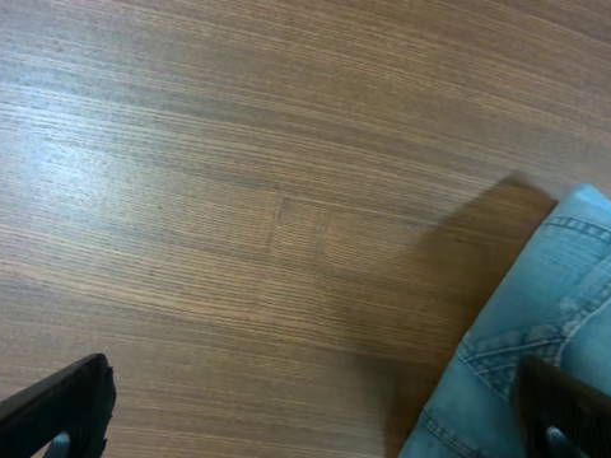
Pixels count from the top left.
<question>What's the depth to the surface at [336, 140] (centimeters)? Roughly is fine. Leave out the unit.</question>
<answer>31</answer>
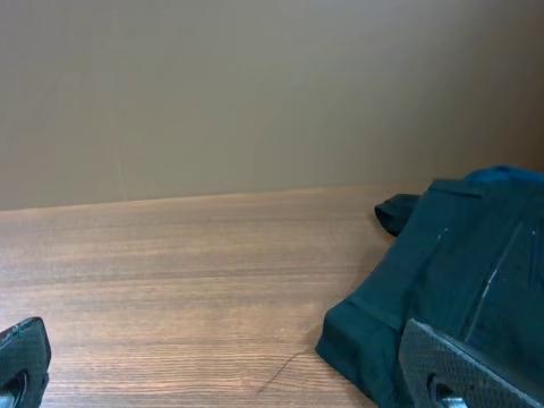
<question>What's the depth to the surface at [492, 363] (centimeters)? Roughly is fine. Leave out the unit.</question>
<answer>7</answer>
